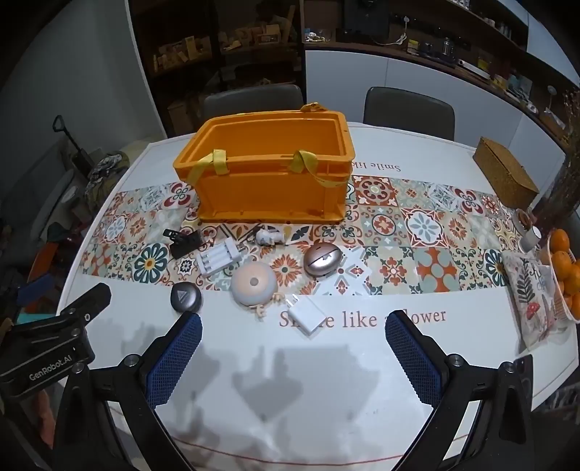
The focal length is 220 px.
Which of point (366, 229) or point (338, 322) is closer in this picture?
point (338, 322)

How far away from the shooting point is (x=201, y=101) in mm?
1033

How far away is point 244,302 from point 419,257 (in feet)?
1.018

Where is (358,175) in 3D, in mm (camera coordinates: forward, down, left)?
(490, -175, -153)

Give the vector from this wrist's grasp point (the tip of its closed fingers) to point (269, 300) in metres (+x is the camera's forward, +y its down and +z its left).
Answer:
(0.208, 0.042, 0.038)

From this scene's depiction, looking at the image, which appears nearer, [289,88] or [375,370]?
[375,370]

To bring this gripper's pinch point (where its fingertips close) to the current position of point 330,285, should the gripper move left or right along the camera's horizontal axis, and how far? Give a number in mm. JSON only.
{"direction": "right", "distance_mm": 58}

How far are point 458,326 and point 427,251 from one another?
0.153m

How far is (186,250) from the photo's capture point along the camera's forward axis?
0.383 meters

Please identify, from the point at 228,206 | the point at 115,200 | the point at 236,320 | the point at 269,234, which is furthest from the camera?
the point at 115,200

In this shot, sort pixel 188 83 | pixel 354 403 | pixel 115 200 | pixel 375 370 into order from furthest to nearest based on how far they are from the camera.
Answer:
pixel 188 83
pixel 115 200
pixel 375 370
pixel 354 403

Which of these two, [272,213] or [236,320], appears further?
[272,213]

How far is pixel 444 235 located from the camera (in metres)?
0.383

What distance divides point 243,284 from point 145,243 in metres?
0.276

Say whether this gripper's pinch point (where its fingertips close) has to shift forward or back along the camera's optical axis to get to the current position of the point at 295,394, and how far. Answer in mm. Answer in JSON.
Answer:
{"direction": "forward", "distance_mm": 129}

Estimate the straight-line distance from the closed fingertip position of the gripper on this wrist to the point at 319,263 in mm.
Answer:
211

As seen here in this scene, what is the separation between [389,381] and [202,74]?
1879 mm

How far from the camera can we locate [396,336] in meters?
0.099

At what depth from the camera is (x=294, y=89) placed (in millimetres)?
631

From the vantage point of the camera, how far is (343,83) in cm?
82.0

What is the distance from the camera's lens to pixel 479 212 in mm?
420

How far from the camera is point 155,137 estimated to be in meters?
1.295

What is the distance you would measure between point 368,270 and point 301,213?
157 millimetres

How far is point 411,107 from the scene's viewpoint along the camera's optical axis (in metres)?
0.589

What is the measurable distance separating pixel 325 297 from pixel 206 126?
0.408 meters

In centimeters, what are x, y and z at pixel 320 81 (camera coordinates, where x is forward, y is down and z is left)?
(81.6, -78.0, -12.6)

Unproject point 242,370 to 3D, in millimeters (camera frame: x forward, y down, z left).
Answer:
(280, 171, 72)
